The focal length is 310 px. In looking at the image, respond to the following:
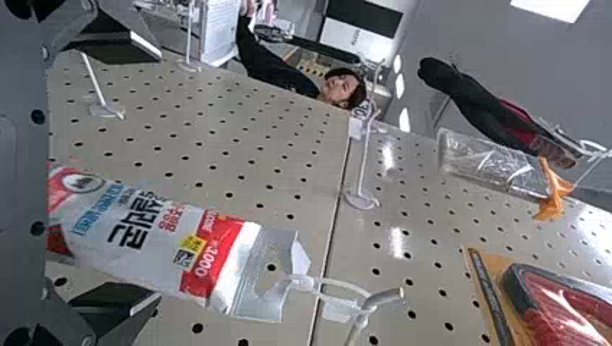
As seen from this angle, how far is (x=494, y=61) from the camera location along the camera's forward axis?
1.94 meters

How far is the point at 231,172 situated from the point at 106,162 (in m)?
0.11

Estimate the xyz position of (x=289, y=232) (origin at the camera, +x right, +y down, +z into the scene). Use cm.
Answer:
(-1.0, 2.8, 14.2)

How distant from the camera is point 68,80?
360 mm

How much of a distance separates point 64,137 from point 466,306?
379mm

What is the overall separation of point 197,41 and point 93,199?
3.330 feet

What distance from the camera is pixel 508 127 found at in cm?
39.5

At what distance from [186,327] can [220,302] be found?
0.309 feet

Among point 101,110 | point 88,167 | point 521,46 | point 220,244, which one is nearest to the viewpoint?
point 220,244

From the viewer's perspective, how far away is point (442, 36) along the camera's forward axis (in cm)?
201.3

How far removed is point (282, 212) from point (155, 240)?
169mm

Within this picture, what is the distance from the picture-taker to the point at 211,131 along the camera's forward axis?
354mm

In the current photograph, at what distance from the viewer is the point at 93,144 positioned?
28.5 centimetres

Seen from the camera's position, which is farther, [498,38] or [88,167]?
[498,38]

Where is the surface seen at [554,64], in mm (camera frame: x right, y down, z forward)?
(1443, -637, 1837)

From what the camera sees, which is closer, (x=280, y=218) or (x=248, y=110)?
(x=280, y=218)

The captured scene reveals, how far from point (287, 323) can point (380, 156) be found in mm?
266

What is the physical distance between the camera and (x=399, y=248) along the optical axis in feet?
0.93

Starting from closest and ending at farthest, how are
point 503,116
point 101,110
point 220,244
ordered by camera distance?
point 220,244
point 101,110
point 503,116

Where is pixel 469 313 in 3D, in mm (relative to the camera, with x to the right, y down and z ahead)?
(126, 113, 247)

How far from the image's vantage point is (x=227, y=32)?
3.794 ft

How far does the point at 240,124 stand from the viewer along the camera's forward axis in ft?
1.25
